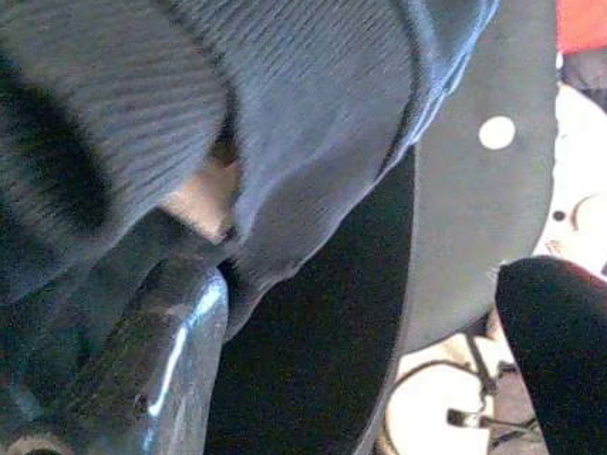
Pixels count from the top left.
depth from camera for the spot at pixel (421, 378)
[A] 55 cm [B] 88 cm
B

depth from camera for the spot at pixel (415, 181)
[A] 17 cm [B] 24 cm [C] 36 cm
C

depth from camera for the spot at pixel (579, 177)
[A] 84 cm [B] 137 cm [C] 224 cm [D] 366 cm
A

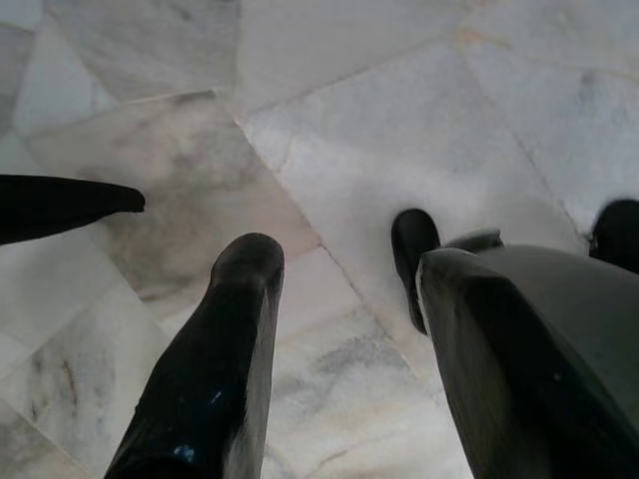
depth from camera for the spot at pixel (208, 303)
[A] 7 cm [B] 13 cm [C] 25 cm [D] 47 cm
A

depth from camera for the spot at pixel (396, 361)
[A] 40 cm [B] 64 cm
B

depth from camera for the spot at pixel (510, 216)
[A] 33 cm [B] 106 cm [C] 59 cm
C

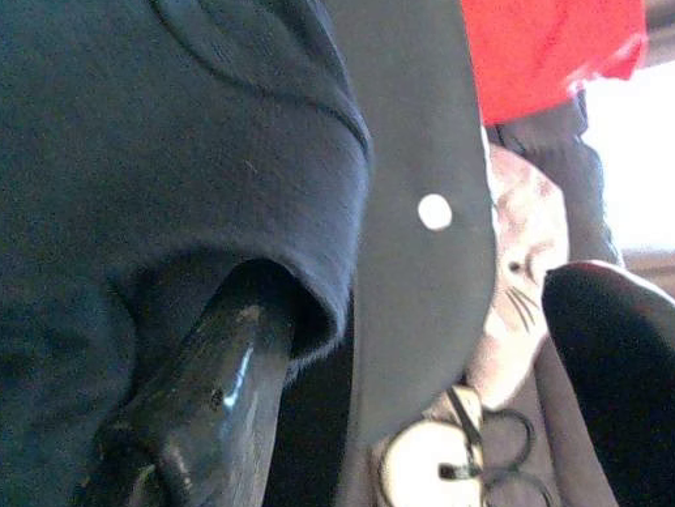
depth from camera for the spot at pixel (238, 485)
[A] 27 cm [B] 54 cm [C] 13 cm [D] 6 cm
D

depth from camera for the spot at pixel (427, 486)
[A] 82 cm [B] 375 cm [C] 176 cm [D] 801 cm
A

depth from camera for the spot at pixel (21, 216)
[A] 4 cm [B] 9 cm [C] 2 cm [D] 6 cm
B

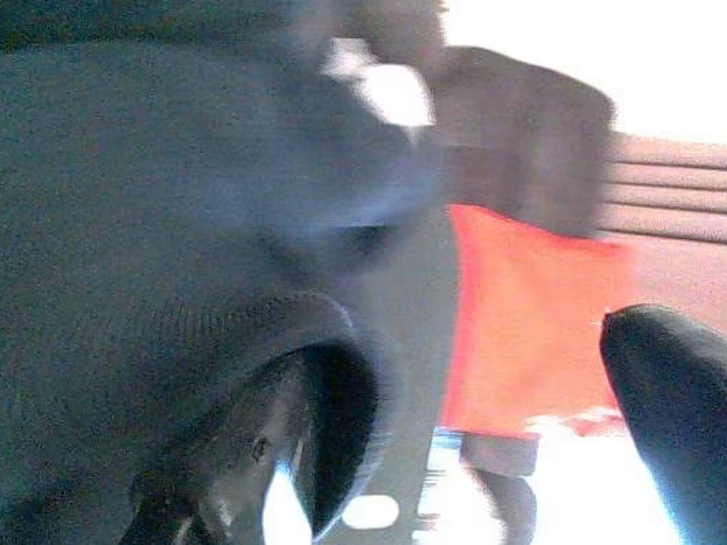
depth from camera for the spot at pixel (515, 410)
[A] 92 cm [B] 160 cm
A

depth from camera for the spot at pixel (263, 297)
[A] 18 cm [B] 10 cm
B

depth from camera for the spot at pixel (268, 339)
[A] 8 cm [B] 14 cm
A

